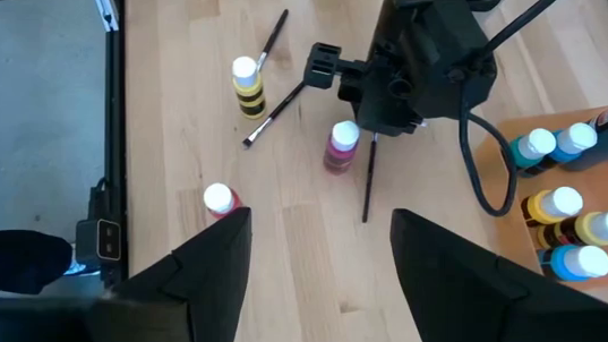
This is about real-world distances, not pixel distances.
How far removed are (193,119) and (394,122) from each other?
0.884 ft

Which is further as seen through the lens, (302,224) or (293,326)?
(302,224)

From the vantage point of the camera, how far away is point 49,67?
144.9 cm

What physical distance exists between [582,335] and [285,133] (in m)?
0.445

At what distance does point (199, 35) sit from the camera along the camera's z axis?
0.528 meters

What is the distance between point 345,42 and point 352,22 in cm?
3.8

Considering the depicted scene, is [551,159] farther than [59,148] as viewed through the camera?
No

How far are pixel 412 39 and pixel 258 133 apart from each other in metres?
0.235

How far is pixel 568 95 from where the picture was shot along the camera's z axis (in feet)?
1.647

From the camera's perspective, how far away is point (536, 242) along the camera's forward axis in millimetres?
437

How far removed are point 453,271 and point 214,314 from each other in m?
0.047

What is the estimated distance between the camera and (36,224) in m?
1.258

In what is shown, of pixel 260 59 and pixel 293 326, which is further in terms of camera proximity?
pixel 260 59

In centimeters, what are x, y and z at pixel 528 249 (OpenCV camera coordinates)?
(22.9, 8.0, 38.4)

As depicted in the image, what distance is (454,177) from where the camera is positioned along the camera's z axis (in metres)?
0.467

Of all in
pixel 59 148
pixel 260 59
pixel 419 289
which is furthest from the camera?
pixel 59 148

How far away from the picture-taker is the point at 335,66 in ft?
1.319

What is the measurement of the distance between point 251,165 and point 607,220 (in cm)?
37.1

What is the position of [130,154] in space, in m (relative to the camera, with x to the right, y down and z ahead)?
(-0.228, -0.022, 0.474)

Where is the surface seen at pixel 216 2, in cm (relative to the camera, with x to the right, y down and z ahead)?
(-13.2, -25.5, 54.5)

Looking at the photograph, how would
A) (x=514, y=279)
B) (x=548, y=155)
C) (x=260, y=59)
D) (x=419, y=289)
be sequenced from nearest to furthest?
(x=514, y=279) < (x=419, y=289) < (x=548, y=155) < (x=260, y=59)

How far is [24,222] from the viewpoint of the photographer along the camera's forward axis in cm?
125.8

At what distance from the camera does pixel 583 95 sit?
50.2cm
